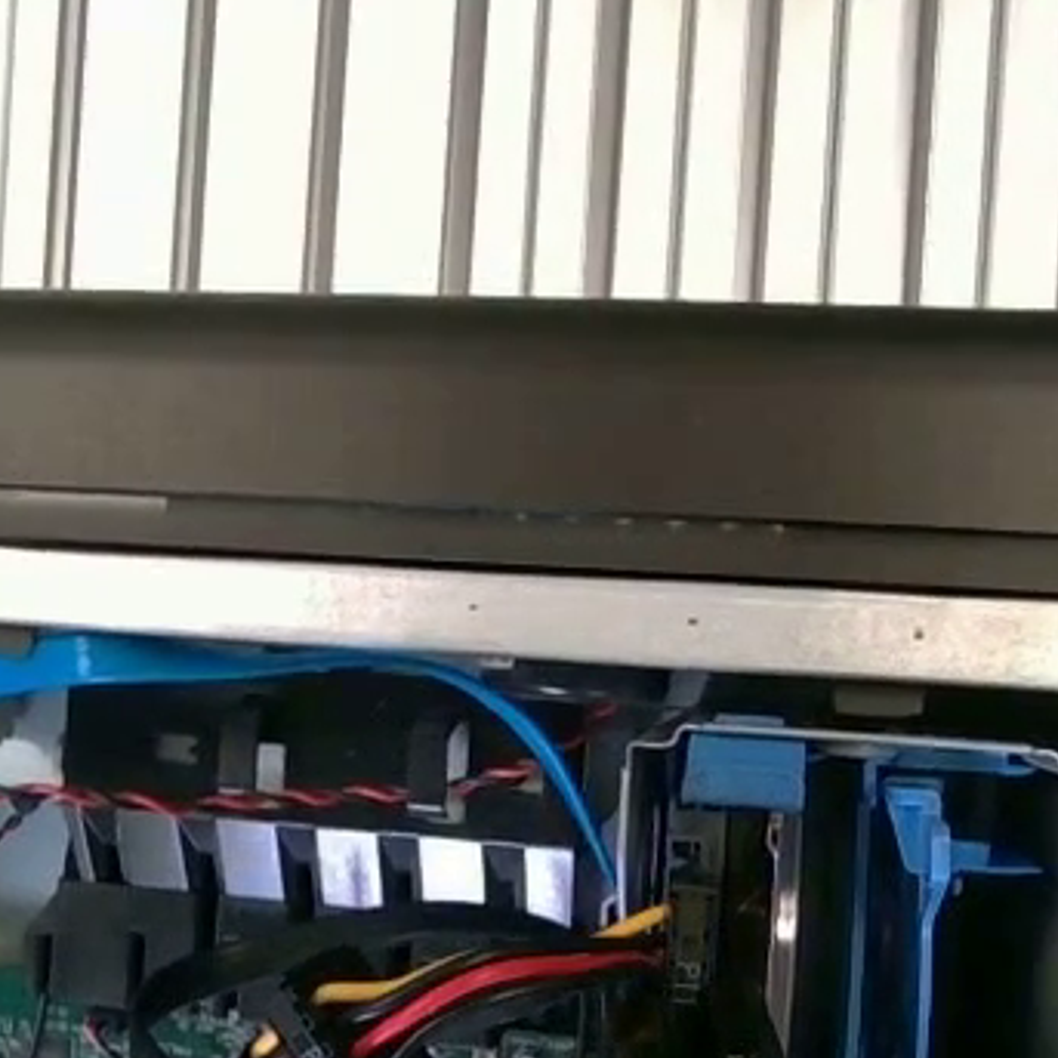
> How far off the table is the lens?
329 millimeters
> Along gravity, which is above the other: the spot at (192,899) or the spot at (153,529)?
the spot at (153,529)
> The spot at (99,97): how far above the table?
0 millimeters
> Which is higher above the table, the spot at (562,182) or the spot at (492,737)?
the spot at (492,737)
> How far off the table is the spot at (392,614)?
175 millimeters
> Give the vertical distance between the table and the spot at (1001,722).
158 millimeters
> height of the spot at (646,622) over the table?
176 millimeters
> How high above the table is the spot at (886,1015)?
120 millimeters
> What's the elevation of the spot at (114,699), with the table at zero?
104 millimeters
